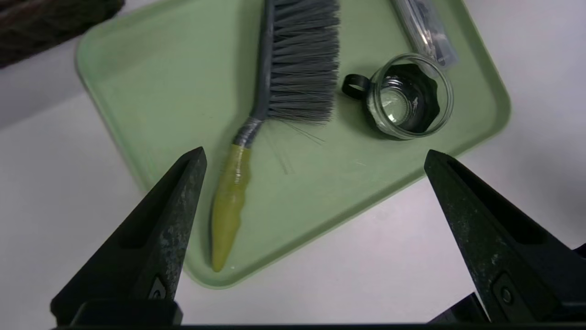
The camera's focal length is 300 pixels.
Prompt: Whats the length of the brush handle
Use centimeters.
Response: 11 centimeters

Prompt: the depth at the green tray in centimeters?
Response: 28 centimeters

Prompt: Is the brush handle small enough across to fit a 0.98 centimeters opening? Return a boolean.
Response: false

